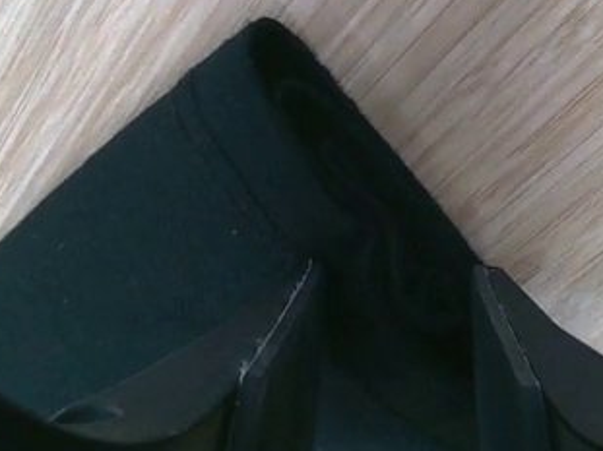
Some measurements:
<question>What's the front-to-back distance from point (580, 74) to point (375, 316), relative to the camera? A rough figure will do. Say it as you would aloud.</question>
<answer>thirty millimetres</answer>
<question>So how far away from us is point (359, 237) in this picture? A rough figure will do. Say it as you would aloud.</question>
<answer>one hundred fifty millimetres</answer>
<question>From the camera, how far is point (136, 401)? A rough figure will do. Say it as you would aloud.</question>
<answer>eighty-one millimetres</answer>
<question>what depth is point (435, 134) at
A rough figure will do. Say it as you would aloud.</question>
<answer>one hundred forty-two millimetres</answer>
